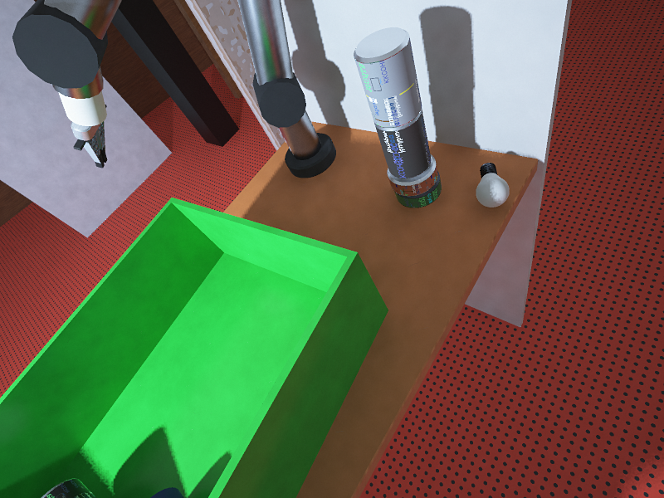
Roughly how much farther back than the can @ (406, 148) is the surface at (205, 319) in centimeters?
13.0 cm.
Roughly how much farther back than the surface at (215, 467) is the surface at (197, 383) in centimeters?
9.1 cm.
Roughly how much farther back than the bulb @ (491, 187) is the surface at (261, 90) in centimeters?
9.1 cm.
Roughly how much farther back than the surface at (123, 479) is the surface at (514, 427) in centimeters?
49.7 cm.
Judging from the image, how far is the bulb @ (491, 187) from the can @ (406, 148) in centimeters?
15.1 cm.
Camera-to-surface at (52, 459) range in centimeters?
59.2 cm.
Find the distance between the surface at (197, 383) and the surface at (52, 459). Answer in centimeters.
25.6 cm.
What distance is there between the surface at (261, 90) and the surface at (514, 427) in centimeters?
112.5 cm.
